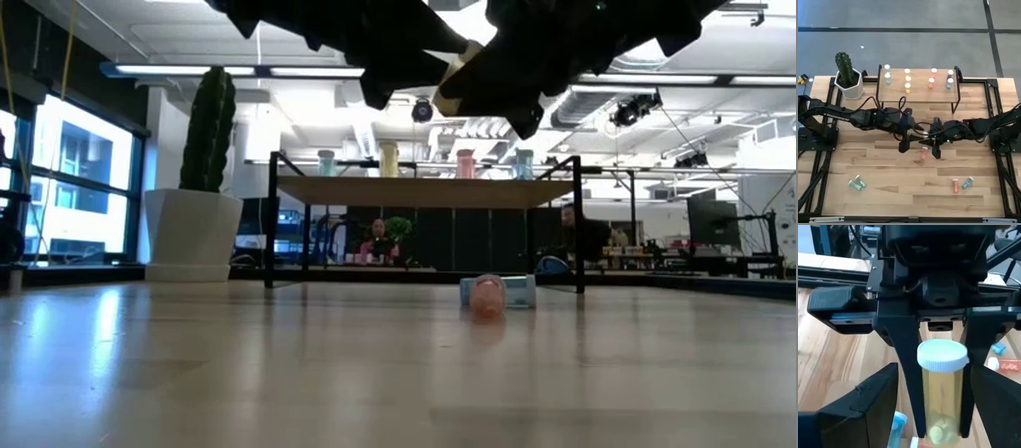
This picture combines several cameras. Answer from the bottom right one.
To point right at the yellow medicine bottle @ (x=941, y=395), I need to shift 2 millimetres to the right and 12 millimetres down.
